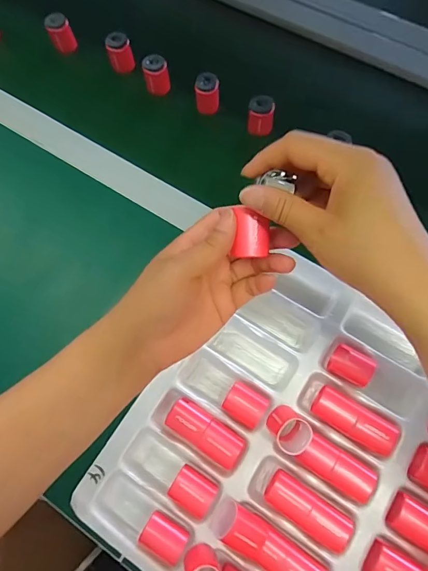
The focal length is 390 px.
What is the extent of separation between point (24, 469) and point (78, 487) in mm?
89

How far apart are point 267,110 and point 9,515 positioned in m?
0.472

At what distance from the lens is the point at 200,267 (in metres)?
0.270

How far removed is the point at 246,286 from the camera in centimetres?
30.9

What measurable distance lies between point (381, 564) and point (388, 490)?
0.055 meters

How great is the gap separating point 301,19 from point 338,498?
728 millimetres

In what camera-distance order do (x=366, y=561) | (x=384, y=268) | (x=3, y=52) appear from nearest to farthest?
(x=384, y=268), (x=366, y=561), (x=3, y=52)

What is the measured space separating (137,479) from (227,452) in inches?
3.40

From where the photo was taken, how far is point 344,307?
0.388 m

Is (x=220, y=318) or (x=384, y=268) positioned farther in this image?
(x=220, y=318)

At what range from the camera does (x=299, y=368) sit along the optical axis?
1.231 ft

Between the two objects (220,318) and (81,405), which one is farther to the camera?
(220,318)

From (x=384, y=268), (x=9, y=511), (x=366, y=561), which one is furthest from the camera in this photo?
(x=366, y=561)

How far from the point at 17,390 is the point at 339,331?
0.941 ft

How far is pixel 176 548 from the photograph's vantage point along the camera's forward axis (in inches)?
12.71

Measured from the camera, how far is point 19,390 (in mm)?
272

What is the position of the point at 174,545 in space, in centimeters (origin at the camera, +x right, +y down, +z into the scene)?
(-3.3, 21.7, 32.4)

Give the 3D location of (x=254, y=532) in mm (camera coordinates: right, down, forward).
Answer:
(34, 204, 320)

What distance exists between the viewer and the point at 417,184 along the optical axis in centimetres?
88.2

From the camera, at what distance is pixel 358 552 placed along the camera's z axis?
0.324 metres

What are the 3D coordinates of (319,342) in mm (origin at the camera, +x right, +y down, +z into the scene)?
(105, 56, 386)

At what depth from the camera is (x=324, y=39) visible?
0.700 m

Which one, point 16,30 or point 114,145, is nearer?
point 16,30
